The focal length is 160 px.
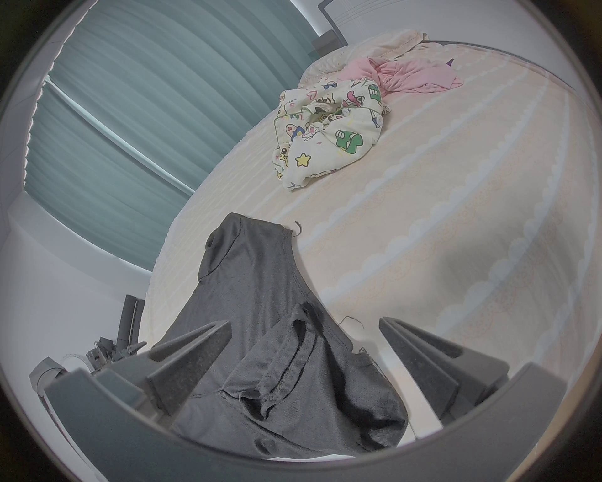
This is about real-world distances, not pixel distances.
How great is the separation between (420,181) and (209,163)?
1633 mm

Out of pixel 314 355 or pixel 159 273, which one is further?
pixel 159 273

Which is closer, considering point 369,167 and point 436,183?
point 436,183

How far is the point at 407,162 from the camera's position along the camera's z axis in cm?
17.0

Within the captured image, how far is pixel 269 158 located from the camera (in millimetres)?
426

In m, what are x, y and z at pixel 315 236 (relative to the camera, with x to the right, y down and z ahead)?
(0.019, -0.005, 0.203)

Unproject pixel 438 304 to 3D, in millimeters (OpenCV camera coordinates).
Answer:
(108, 49, 99)

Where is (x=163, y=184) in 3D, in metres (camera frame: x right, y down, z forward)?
(-1.357, -0.557, 1.256)

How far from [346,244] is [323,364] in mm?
121

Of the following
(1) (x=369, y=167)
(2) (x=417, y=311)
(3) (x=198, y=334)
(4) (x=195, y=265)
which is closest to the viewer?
(3) (x=198, y=334)

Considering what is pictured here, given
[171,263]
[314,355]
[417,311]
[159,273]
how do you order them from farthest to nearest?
[159,273], [171,263], [314,355], [417,311]

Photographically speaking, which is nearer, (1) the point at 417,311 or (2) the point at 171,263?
(1) the point at 417,311

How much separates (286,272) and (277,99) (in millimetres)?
1539

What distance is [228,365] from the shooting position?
0.597 feet

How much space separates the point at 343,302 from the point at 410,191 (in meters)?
0.138

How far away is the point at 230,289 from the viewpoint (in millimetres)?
250

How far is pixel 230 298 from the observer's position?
24.0cm

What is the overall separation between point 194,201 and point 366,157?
1.045 m

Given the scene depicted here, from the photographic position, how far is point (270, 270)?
0.213m

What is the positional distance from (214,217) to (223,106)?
1.192 meters

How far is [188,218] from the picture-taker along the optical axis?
2.593 feet

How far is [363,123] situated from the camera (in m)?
0.200

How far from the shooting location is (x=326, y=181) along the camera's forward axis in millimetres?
237
